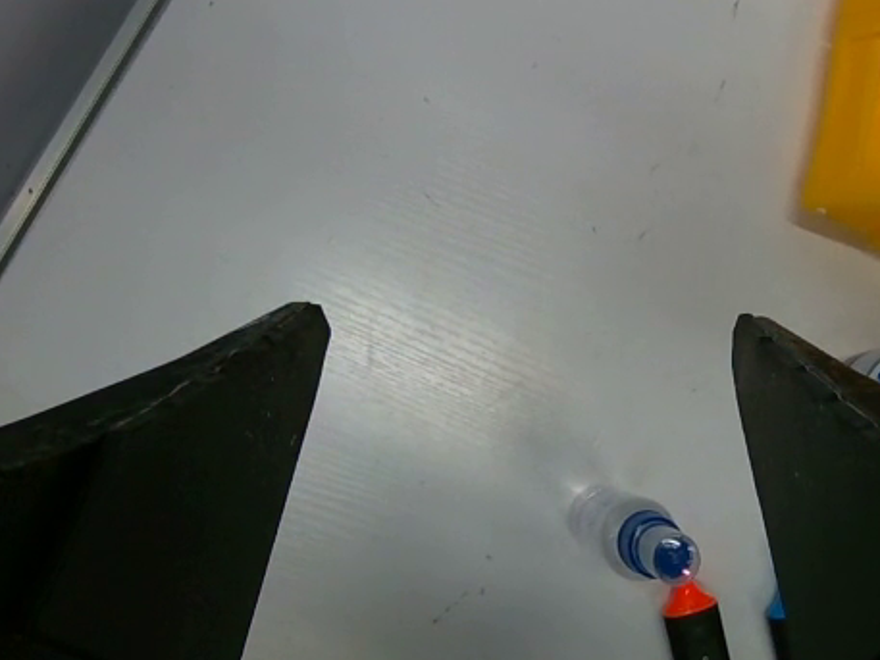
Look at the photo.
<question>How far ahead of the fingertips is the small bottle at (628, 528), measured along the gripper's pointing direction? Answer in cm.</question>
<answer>Close to 1.3 cm.</answer>
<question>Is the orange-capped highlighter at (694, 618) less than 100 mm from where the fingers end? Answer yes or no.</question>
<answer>no</answer>
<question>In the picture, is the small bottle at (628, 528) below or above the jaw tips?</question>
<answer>The small bottle at (628, 528) appears below the jaw tips in the picture.</answer>
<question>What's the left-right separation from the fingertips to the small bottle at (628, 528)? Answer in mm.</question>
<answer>Maybe 33 mm right.</answer>
